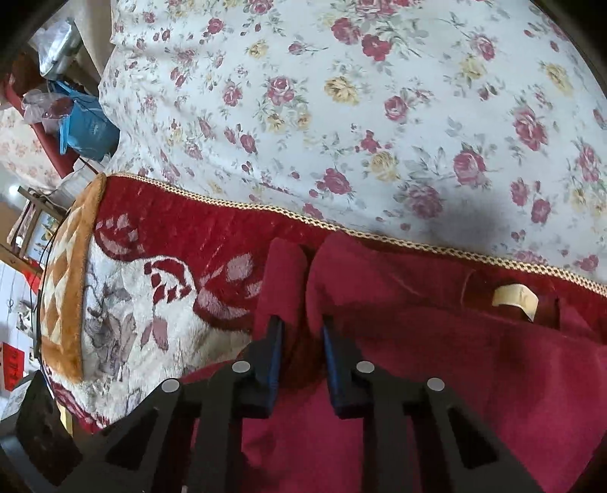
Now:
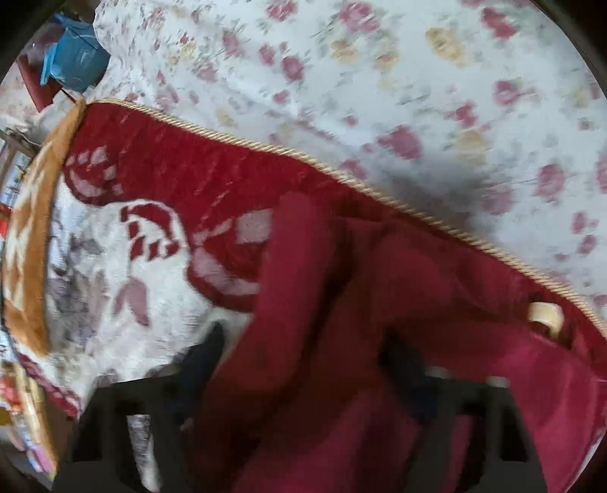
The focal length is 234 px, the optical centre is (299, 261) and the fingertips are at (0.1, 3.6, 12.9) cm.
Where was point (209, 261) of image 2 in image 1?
[208, 295]
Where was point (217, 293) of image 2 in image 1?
[213, 318]
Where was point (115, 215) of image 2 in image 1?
[140, 269]
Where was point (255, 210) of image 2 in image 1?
[240, 255]
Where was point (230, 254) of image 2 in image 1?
[222, 289]
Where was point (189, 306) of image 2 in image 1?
[194, 329]
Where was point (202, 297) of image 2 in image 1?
[202, 322]
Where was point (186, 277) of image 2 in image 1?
[193, 309]
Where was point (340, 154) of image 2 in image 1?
[298, 202]
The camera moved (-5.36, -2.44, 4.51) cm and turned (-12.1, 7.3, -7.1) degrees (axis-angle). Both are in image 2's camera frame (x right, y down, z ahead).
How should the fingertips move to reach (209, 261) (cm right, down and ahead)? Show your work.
Match in image 1: (208, 295)
Lens distortion: too large to triangulate
Estimated depth ≈ 16.4 cm
Right of the camera ≈ -6.6 cm
Down from the camera ≈ 0.0 cm
From the fingertips = (right, down, depth) − fingertips = (-6.6, 0.0, 16.4) − (0.1, 3.6, 12.9) = (-6.7, -3.6, 3.5) cm
Between the fingers? no
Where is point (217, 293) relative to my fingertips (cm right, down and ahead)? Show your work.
Match in image 1: (213, 318)
Lens distortion: too large to triangulate
Estimated depth ≈ 15.8 cm
Right of the camera ≈ -5.8 cm
Down from the camera ≈ 2.3 cm
From the fingertips = (right, down, depth) − fingertips = (-5.8, 2.3, 15.8) − (0.1, 3.6, 12.9) = (-5.9, -1.3, 2.9) cm
Between the fingers? no
